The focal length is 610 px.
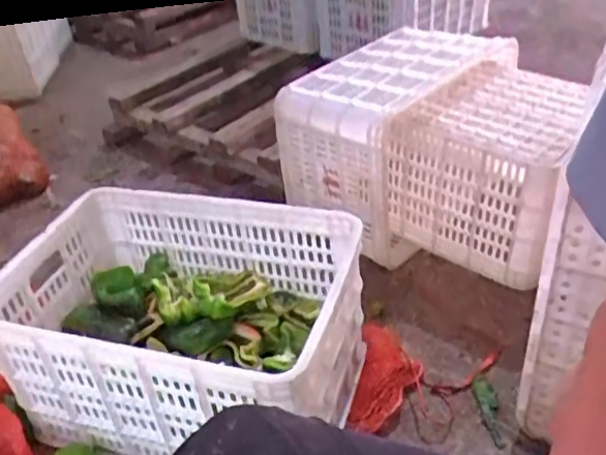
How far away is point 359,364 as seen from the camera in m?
1.010

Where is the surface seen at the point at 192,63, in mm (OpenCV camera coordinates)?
(-288, -429, 1602)

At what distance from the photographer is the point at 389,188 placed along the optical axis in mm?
1164

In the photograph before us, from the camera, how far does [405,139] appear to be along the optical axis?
1.114 meters

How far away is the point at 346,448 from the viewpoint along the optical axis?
559 mm

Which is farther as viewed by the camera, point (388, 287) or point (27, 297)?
point (388, 287)

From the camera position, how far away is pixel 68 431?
0.973 meters

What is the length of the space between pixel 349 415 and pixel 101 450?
392 millimetres

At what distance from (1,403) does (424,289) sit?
0.751 metres

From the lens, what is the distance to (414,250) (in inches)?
48.67

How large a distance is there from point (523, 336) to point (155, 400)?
0.646 metres

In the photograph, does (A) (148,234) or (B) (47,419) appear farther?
(A) (148,234)

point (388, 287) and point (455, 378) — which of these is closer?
point (455, 378)

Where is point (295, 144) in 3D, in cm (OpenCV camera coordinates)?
(-1.5, -16.3, 119.6)

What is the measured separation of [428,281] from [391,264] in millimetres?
79

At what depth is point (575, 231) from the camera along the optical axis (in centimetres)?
69.8

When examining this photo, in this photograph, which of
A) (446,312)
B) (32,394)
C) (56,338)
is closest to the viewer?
(56,338)

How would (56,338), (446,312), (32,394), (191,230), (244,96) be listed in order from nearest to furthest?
(56,338) → (32,394) → (191,230) → (446,312) → (244,96)

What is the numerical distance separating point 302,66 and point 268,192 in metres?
0.374

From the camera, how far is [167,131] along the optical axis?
60.44 inches

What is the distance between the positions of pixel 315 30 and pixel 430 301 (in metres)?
0.830

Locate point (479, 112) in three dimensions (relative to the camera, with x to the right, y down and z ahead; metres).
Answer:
(0.327, -0.214, 1.135)

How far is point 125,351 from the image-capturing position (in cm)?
75.6
